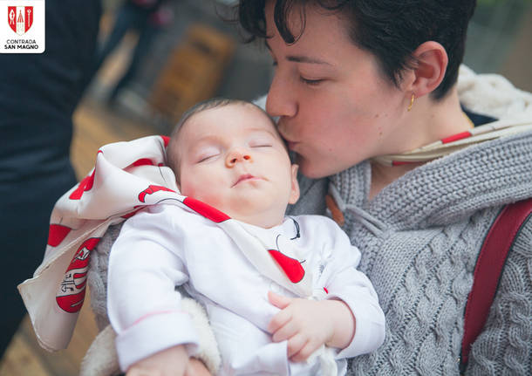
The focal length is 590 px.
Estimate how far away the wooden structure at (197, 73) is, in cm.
183.0
